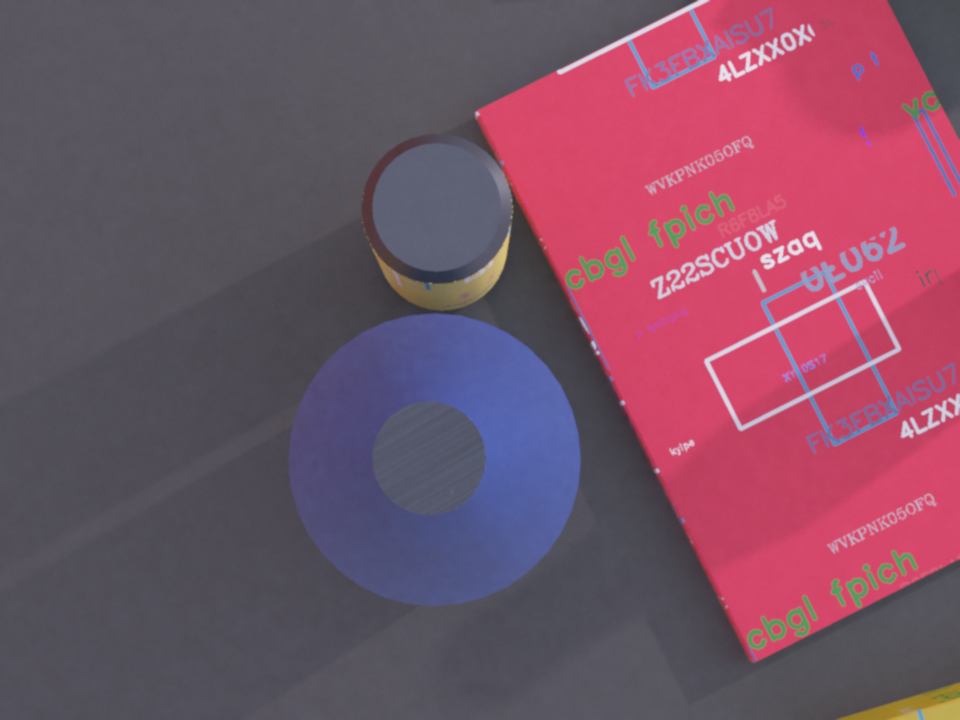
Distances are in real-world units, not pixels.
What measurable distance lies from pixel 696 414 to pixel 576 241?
85 mm

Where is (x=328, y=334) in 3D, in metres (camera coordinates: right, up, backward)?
(-0.062, 0.010, -0.875)

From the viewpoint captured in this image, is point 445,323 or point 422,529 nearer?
point 422,529

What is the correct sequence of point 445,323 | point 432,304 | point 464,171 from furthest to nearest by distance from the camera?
1. point 432,304
2. point 464,171
3. point 445,323

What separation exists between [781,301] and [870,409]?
5.7 centimetres

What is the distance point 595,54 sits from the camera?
2.846 ft

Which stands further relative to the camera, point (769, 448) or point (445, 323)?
point (769, 448)

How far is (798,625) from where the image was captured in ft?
2.808

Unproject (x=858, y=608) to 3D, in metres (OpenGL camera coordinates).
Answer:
(0.153, -0.100, -0.856)

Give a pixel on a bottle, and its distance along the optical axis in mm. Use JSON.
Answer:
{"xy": [434, 459], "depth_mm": 561}

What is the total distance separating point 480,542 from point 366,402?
0.170 feet

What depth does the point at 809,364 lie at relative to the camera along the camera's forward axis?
2.826 feet

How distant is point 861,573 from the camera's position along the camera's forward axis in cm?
85.7

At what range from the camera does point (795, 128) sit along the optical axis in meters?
0.866

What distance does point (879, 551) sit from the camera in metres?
0.858

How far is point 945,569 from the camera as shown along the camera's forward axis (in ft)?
2.856

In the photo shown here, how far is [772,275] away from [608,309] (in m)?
0.068

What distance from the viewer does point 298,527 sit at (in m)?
0.871
